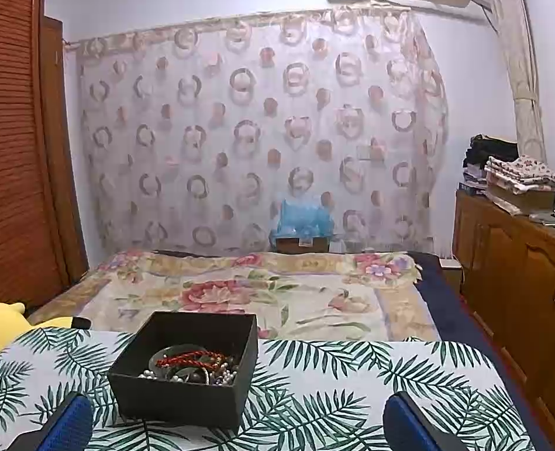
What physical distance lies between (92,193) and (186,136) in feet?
2.562

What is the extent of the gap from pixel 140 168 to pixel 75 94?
0.749 meters

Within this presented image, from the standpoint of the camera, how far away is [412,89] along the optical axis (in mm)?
1977

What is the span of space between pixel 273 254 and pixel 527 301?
1163 mm

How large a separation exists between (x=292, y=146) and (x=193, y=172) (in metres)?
0.622

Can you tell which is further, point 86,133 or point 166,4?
point 86,133

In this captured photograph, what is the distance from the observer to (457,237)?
211.8 centimetres

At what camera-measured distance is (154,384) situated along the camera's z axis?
28.7cm

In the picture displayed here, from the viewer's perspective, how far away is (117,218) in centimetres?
228.4

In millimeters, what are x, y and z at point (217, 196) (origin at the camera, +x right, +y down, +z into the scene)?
(-368, -182, 2215)

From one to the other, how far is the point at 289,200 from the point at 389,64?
1.069m

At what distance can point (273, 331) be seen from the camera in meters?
0.996

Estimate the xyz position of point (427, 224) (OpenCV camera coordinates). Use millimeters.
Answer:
(933, -39, 2124)

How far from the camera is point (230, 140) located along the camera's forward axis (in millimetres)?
2142

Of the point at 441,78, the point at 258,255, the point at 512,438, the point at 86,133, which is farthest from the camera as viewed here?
the point at 86,133

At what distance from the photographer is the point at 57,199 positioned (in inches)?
51.69

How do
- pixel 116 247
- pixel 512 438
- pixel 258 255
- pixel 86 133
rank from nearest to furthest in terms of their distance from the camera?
pixel 512 438 → pixel 258 255 → pixel 86 133 → pixel 116 247

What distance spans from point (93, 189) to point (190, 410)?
2314 mm

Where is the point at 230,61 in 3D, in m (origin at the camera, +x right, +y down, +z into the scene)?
(-0.254, -1.016, 2.035)

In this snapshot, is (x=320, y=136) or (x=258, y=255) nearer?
(x=258, y=255)

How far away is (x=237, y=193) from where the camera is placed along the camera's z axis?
87.04 inches

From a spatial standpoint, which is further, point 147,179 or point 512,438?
point 147,179

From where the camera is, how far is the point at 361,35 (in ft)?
6.367
